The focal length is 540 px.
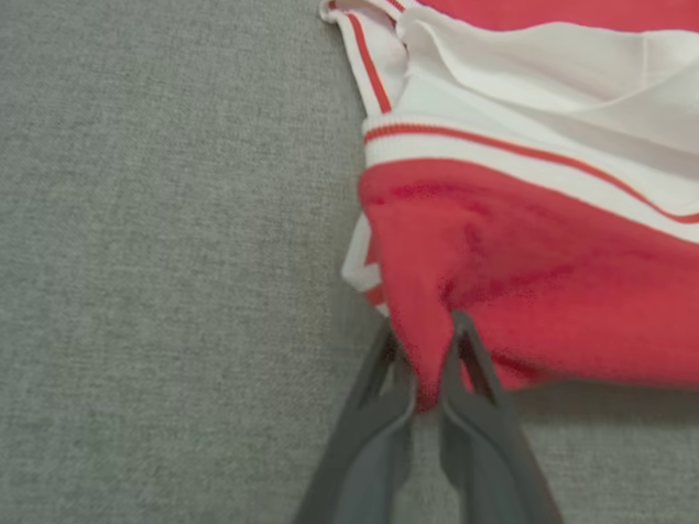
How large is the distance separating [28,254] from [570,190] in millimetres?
126

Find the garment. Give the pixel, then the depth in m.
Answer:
[689,282], 0.128 m

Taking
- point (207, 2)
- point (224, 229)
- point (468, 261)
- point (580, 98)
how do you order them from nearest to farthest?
point (468, 261), point (224, 229), point (580, 98), point (207, 2)

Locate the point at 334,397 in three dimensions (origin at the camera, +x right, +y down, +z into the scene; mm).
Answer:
(-3, 31, 123)

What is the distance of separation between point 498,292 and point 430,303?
0.099 feet

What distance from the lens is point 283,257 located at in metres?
0.141

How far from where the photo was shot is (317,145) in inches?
6.48

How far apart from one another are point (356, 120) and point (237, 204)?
50 mm

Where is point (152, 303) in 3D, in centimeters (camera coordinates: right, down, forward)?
(-4.6, 1.0, 13.0)

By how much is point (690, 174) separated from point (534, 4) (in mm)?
114

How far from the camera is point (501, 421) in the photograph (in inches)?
2.85

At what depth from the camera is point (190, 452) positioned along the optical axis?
114mm

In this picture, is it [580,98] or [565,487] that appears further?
[580,98]

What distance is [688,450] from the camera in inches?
4.99

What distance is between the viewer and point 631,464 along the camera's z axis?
0.406ft

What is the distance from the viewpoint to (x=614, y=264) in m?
0.122

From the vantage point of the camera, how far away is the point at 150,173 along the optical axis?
0.151 meters

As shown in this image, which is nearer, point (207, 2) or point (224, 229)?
point (224, 229)
